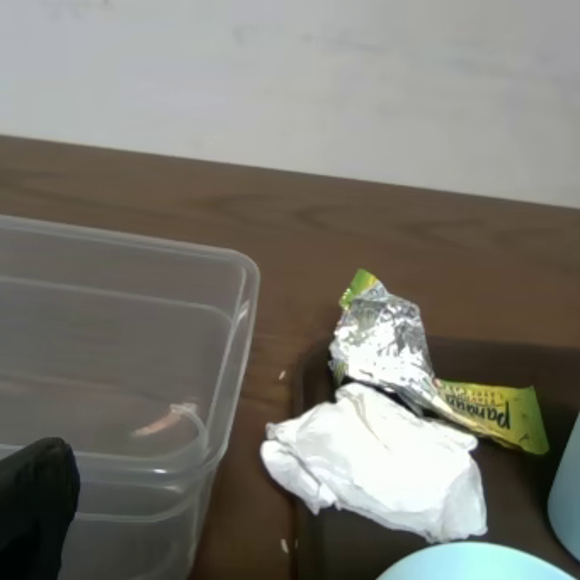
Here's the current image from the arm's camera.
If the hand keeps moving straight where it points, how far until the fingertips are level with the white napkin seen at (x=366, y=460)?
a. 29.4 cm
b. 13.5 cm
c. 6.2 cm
b

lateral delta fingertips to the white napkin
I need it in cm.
right 1.2 cm

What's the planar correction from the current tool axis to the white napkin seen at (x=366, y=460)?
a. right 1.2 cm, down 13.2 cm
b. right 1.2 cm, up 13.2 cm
a

